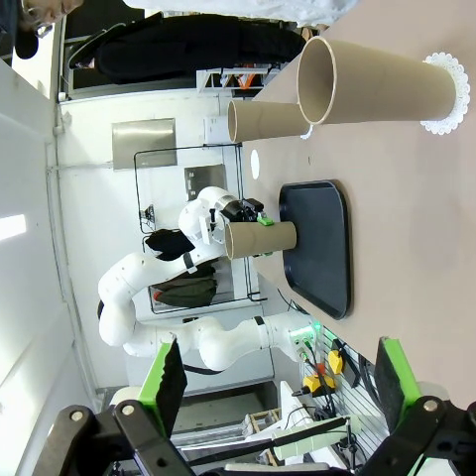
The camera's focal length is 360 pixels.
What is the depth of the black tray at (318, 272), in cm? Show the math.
Real size ≈ 26.4 cm
Opposite edges: (311, 182), (321, 310)
Apparent size = √((321 - 311)² + (310 - 182)²) = 128 px
Distance = focal length · real size / apparent size = 360 · 26.4 / 128 = 74.2 cm
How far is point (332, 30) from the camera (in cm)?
54.7
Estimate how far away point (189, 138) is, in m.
4.399
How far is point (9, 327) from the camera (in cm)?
229.8
